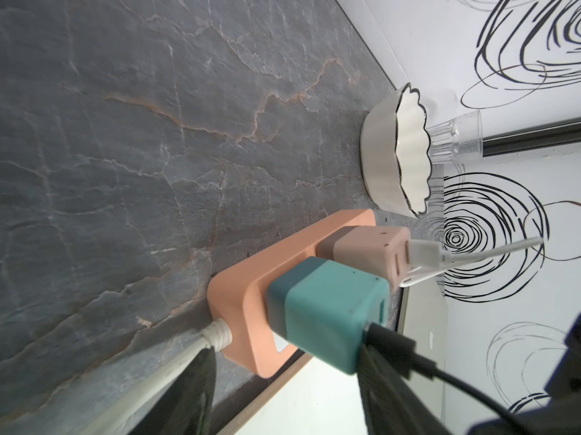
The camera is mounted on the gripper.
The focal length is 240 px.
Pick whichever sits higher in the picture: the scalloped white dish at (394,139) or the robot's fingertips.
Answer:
The scalloped white dish at (394,139)
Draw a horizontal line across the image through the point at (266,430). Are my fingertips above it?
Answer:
Yes
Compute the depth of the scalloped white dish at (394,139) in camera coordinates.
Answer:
Approximately 0.232 metres
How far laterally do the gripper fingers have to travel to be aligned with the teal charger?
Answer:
Right: 0.018 metres
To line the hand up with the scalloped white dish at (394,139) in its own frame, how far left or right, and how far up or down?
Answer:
Right: 0.106 metres and up: 0.047 metres
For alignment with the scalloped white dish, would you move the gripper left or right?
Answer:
Right
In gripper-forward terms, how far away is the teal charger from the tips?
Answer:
Approximately 0.015 metres
